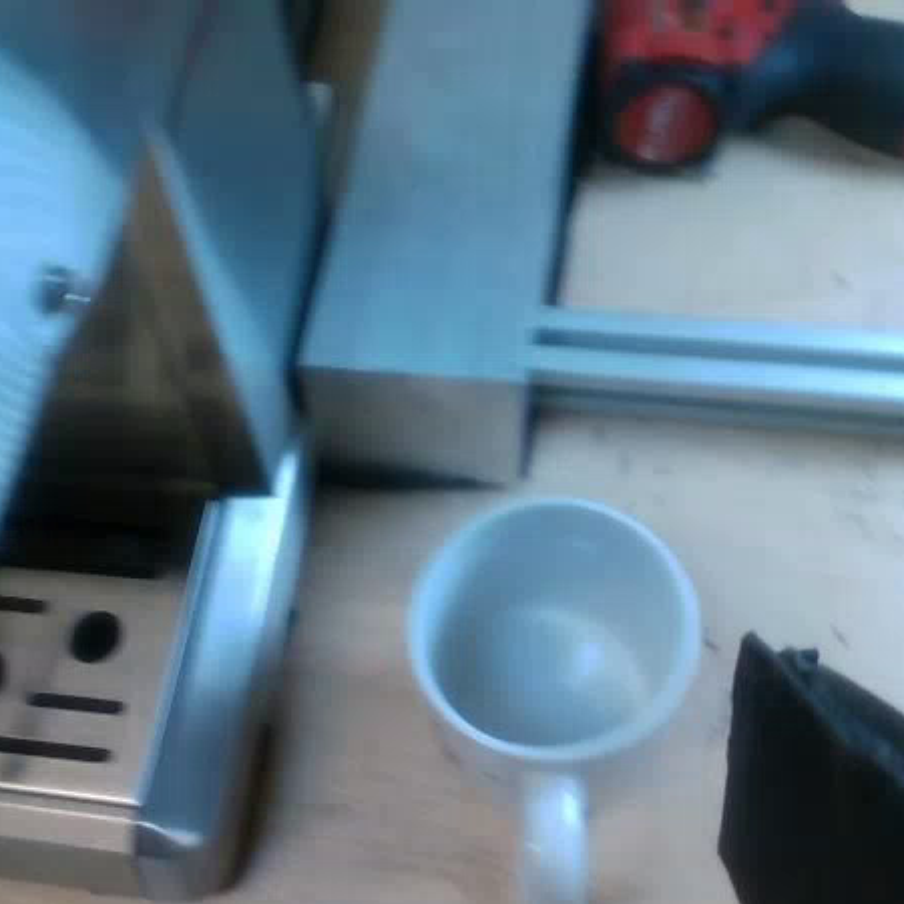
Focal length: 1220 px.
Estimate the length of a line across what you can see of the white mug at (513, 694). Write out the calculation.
True span ≈ 6.8 cm
Edge pixels: (410, 647), (632, 749)
Span in pixels = √((632 − 410)² + (749 − 647)²) = 244 px
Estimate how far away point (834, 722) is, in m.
0.089
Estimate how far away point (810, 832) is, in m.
0.092
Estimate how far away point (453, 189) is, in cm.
44.8
